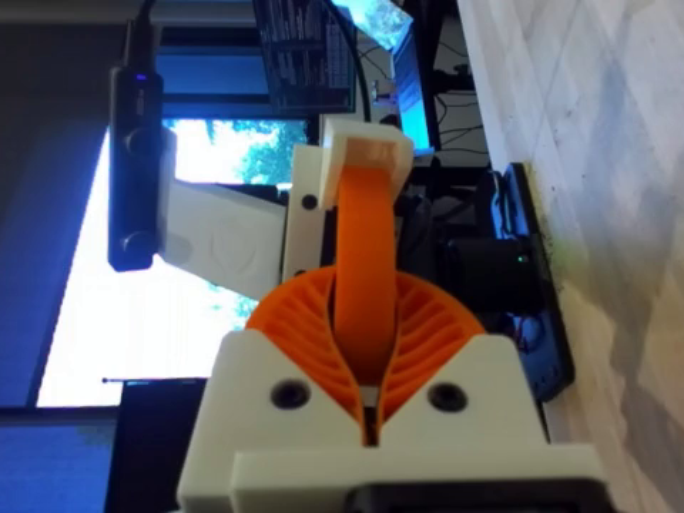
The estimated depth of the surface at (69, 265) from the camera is 2.599 m.
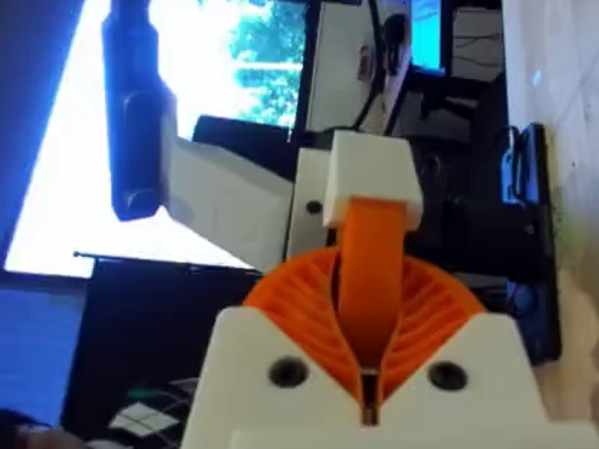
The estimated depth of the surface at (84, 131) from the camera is 2.620 m.
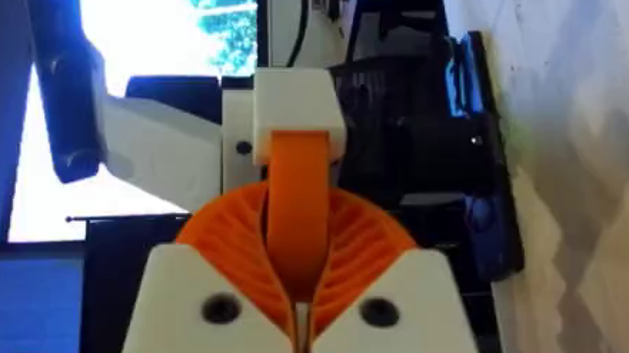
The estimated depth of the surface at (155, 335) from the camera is 0.106 m.
